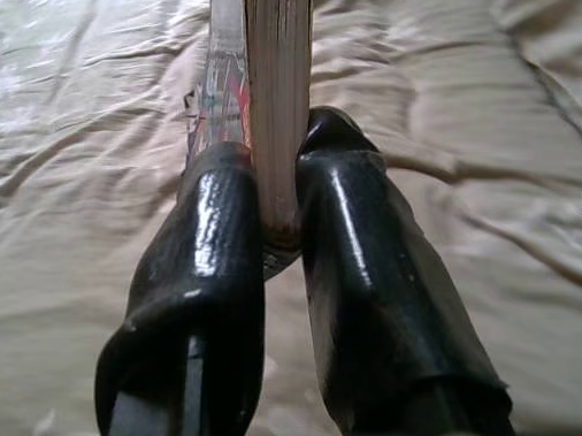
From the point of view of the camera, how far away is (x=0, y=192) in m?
0.47

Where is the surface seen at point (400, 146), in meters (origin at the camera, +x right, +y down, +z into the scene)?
(0.104, -0.068, 0.442)

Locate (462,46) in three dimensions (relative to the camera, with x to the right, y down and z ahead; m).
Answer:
(0.197, -0.198, 0.532)

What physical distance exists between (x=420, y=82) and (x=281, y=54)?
47.2cm

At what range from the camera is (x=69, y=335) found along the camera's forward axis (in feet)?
1.17

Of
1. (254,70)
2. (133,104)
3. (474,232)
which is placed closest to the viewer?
(254,70)

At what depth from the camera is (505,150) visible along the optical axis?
0.42 m

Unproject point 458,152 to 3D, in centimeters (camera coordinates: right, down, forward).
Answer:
(15.3, -6.0, 42.8)

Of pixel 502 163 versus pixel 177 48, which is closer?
pixel 502 163

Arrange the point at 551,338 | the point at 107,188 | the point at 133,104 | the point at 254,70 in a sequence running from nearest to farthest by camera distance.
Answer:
1. the point at 254,70
2. the point at 551,338
3. the point at 107,188
4. the point at 133,104

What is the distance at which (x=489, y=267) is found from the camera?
1.140 feet

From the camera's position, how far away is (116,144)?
497 millimetres

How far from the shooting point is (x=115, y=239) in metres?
0.41

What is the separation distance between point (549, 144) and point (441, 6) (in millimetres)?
271

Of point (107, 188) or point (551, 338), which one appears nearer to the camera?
point (551, 338)

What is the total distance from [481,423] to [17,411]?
0.36 m

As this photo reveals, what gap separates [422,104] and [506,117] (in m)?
0.08

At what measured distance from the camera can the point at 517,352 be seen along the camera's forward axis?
12.13 inches

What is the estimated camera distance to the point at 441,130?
17.83 inches

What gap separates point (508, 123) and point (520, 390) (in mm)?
256

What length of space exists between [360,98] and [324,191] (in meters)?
0.45

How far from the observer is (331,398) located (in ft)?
0.27

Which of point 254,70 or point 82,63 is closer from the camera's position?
point 254,70
